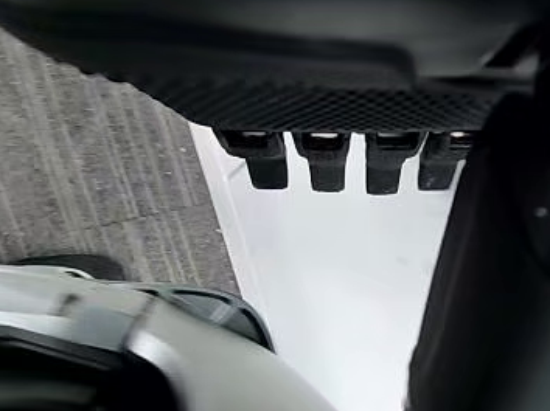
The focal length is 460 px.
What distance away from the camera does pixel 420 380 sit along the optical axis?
62 millimetres

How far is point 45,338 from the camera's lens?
101 mm

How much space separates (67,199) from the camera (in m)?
0.594

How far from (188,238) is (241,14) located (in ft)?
1.929

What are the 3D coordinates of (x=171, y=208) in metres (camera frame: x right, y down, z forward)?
(-0.127, 0.006, 0.628)

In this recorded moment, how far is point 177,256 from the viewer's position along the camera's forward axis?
0.619 metres

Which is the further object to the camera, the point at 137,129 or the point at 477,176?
the point at 137,129

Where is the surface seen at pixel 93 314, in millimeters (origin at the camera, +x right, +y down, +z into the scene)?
(-38, 23, 105)

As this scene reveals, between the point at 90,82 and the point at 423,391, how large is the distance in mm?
625

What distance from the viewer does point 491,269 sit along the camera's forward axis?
4.8 cm

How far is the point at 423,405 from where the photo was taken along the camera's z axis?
6.1 centimetres

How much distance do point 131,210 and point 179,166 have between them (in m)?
0.081

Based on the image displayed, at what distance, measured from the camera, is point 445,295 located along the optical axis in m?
0.058

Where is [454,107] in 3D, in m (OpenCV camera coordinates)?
(0.028, -0.015, 0.071)

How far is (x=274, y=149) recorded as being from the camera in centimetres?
12.7

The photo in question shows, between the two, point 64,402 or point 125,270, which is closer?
point 64,402

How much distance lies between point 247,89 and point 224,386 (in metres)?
0.048

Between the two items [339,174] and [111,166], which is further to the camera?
[111,166]

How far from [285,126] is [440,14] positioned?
0.163ft

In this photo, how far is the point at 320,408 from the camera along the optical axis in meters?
0.076

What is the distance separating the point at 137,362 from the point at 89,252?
21.01 inches

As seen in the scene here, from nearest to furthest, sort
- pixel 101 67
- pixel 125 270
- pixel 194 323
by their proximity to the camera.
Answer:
pixel 101 67, pixel 194 323, pixel 125 270

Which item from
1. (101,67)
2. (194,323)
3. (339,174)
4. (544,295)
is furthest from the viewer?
(339,174)
